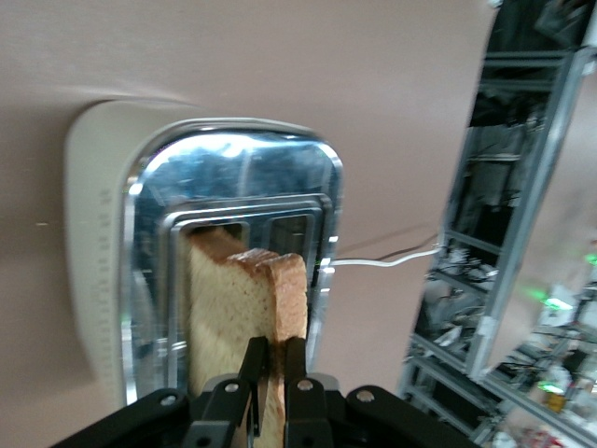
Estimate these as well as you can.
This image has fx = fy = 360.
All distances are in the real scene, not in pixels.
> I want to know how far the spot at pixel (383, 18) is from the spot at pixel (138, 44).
Roughly 31.7 centimetres
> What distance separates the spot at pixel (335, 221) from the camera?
Roughly 26.0 centimetres
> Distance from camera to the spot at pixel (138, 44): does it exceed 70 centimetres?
No
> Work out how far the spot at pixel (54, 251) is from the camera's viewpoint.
Roughly 30.9 centimetres
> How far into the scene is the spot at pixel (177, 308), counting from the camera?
Roughly 19.7 centimetres
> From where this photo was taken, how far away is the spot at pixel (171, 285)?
Roughly 19.0 centimetres
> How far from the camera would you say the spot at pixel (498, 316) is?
Roughly 138.4 centimetres
